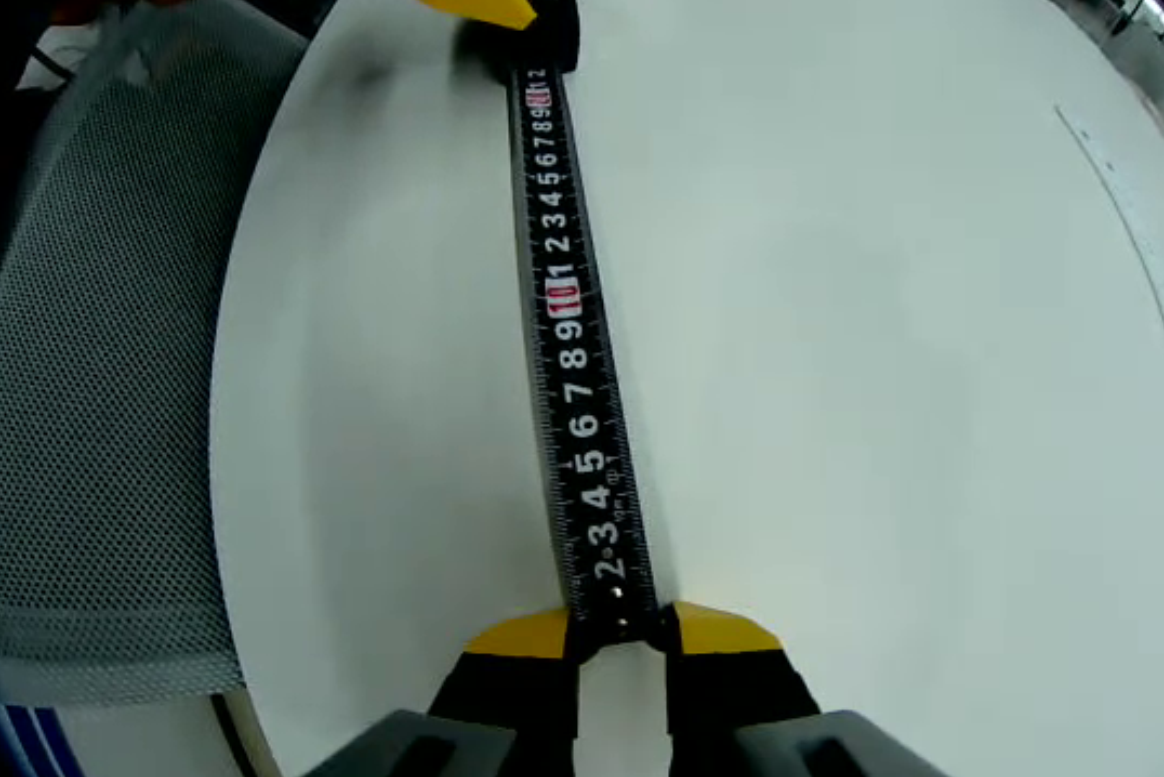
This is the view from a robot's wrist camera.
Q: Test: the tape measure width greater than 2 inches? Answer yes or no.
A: no
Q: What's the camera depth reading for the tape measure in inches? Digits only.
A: 4.8
